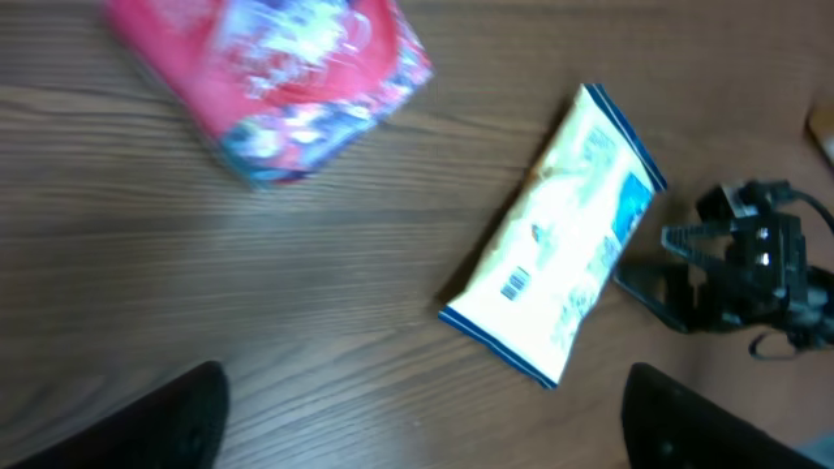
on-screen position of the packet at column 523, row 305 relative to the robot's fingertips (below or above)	above
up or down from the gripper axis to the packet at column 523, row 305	down
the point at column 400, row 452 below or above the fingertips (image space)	below
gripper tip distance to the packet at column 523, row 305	24.8 centimetres
